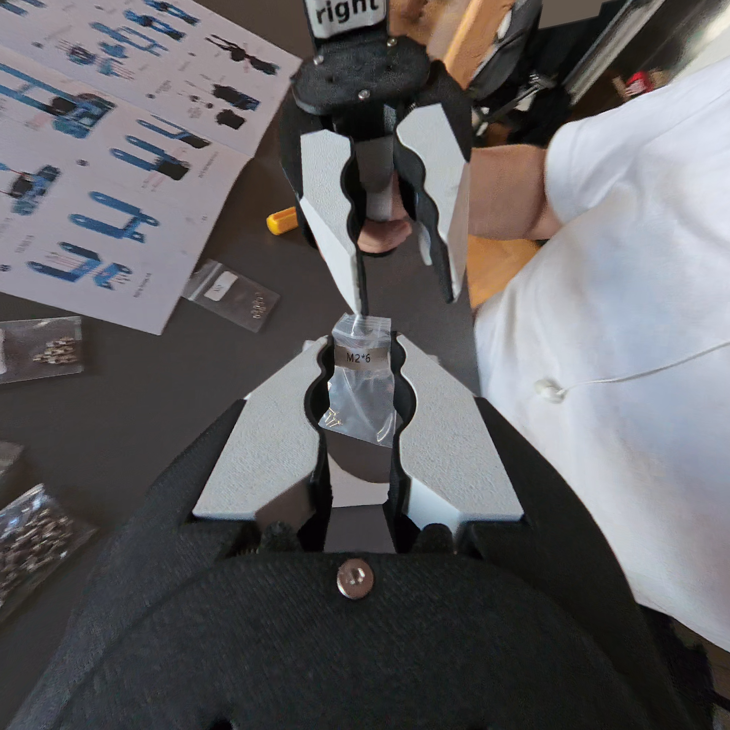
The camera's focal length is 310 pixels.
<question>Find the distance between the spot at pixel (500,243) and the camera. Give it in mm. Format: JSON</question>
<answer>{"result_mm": 2370}</answer>
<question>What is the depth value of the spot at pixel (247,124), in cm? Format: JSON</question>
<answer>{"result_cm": 31.1}</answer>
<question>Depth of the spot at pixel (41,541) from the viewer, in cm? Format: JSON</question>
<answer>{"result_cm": 15.1}</answer>
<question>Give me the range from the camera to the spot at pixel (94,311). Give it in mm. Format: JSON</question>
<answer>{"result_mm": 200}</answer>
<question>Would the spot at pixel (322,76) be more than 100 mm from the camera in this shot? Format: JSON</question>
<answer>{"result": true}</answer>
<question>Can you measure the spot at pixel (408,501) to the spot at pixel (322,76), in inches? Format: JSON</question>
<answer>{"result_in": 8.2}</answer>
